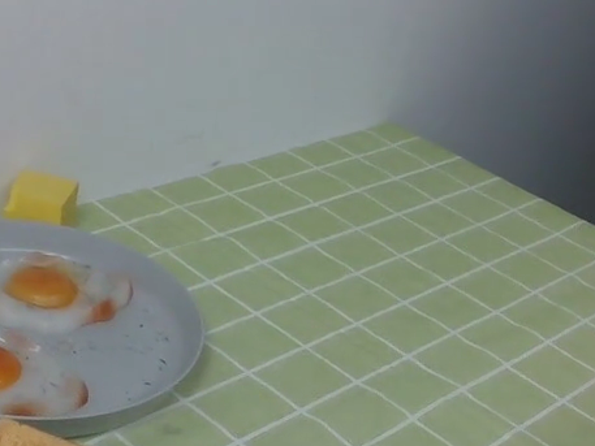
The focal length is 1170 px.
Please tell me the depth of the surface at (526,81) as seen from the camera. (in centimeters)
121.0
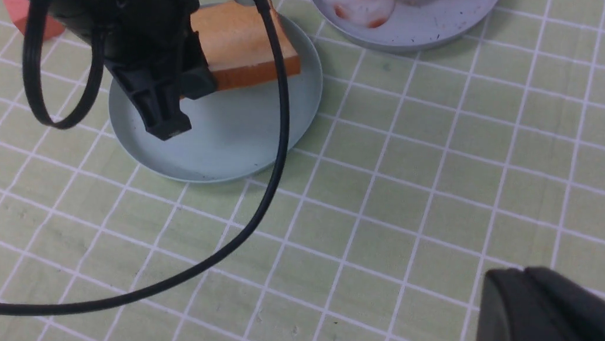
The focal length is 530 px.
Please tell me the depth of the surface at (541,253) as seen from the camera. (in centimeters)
39.7
